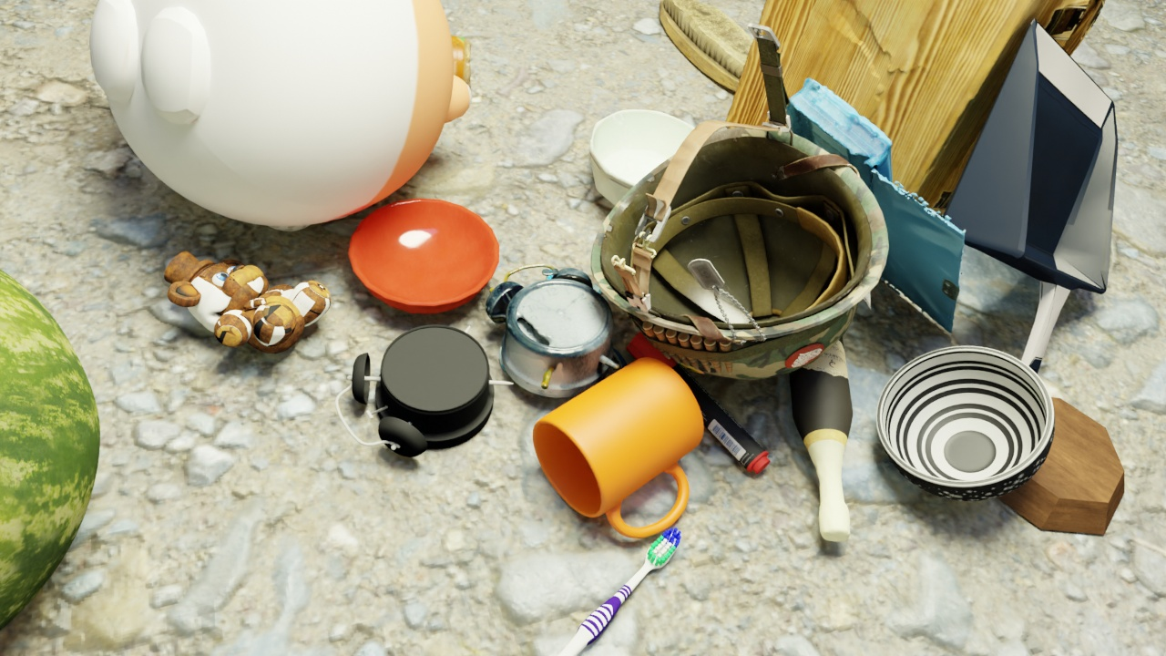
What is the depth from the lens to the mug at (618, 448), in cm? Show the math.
Edges: (552, 486), (695, 397)
Physical size across the view ≈ 12.0 cm
Apparent size = √((695 - 552)² + (486 - 397)²) = 168 px
Focal length ≈ 840 px
Distance = focal length × physical size / apparent size = 840 × 12.0 / 168 = 60.0 cm
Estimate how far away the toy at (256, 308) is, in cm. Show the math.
Edges: (164, 270), (326, 311)
Physical size across the view ≈ 12.6 cm
Apparent size = √((326 - 164)² + (311 - 270)²) = 167 px
Distance = focal length × physical size / apparent size = 840 × 12.6 / 167 = 63.4 cm
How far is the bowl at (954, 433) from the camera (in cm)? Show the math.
Edges: (876, 423), (1054, 423)
Physical size across the view ≈ 13.6 cm
Apparent size = 1054 - 876 = 178 px
Distance = focal length × physical size / apparent size = 840 × 13.6 / 178 = 64.2 cm
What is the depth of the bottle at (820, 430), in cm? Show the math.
Edges: (822, 352), (844, 542)
Physical size across the view ≈ 14.7 cm
Apparent size = √((844 - 822)² + (542 - 352)²) = 191 px
Distance = focal length × physical size / apparent size = 840 × 14.7 / 191 = 64.6 cm
